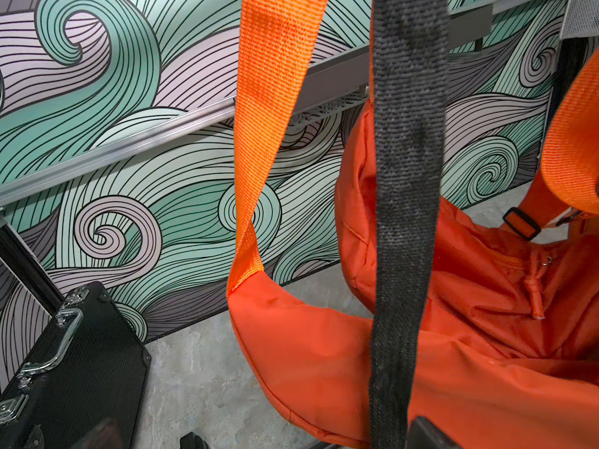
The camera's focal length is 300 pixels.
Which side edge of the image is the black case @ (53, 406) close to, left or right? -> left
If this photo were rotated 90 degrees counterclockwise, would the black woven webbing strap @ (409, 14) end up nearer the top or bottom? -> top
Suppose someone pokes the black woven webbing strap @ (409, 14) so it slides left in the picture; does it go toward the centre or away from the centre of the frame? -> toward the centre
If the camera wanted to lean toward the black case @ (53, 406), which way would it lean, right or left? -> left
